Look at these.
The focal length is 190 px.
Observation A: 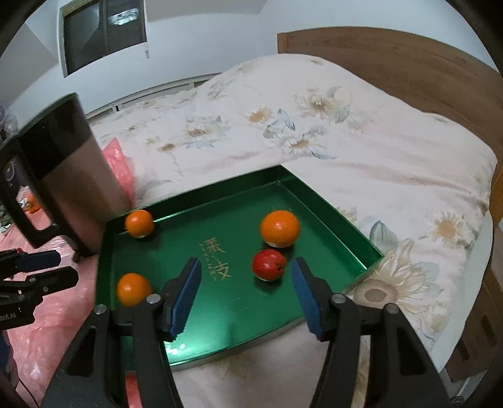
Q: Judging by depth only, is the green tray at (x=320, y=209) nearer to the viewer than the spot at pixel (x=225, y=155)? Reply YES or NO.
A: YES.
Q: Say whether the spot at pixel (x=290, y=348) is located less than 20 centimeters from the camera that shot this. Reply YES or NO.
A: YES.
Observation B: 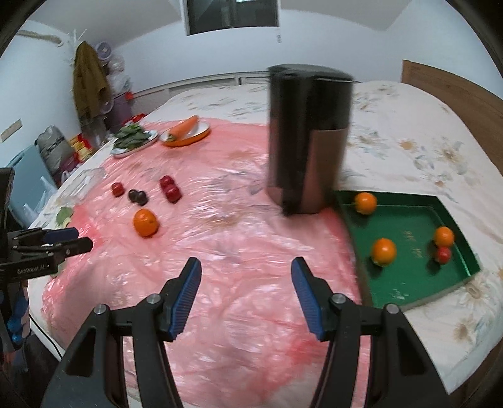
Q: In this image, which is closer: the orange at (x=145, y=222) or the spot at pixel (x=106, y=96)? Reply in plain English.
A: It's the orange at (x=145, y=222).
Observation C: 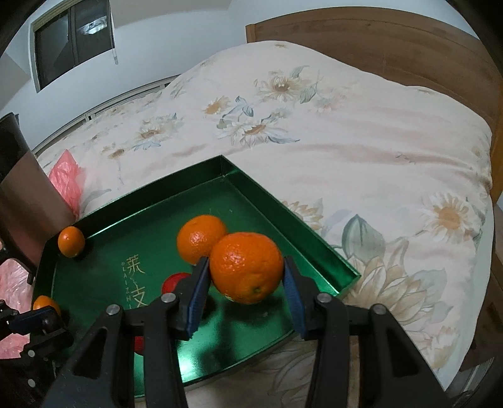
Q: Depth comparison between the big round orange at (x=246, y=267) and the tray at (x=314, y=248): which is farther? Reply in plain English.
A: Probably the tray.
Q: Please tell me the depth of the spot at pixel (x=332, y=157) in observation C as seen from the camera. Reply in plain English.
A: Depth: 25.1 centimeters.
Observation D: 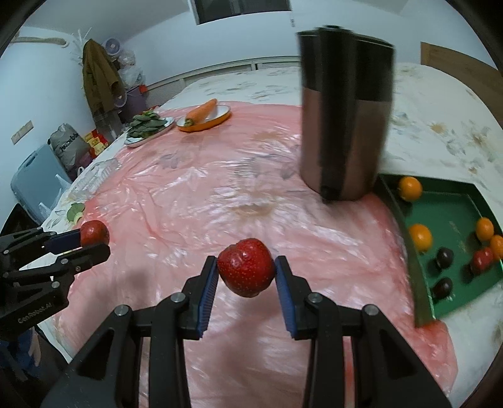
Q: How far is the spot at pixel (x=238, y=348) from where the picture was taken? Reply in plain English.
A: Its depth is about 13.3 centimeters.
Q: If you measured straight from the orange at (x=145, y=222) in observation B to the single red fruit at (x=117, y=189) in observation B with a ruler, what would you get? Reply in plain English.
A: The distance is about 17.5 centimeters.
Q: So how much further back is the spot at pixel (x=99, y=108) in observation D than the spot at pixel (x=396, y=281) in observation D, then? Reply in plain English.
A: It's 111.6 centimeters farther away.
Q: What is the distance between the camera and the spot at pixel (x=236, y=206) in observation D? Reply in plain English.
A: It's roughly 26.4 centimeters from the lens.
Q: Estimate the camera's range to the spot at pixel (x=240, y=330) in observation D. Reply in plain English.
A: It's 14.4 centimeters away.
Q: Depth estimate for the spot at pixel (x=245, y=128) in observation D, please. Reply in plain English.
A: I'd estimate 43.7 centimeters.
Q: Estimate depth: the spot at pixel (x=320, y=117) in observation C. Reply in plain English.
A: Its depth is about 34.1 centimeters.
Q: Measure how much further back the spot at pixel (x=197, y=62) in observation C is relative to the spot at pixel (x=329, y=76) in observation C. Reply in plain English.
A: Around 105.1 centimeters deeper.
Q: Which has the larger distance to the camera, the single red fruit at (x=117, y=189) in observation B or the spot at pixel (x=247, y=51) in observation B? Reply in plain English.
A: Probably the spot at pixel (x=247, y=51) in observation B.
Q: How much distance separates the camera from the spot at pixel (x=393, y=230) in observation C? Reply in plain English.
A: The depth is 14.7 centimeters.
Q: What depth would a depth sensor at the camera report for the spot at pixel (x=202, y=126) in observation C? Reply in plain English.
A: Roughly 40.4 centimeters from the viewpoint.
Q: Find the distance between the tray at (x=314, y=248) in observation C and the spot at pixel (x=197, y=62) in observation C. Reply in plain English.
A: roughly 204.3 centimeters
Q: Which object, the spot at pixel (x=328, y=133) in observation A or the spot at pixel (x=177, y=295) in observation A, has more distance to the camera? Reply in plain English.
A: Probably the spot at pixel (x=328, y=133) in observation A.
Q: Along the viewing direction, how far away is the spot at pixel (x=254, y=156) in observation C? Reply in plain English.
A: It's about 28.0 centimeters away.
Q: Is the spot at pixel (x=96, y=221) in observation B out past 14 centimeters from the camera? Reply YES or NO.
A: YES.
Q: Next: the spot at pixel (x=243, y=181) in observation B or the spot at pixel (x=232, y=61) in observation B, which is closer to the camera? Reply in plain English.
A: The spot at pixel (x=243, y=181) in observation B is nearer.
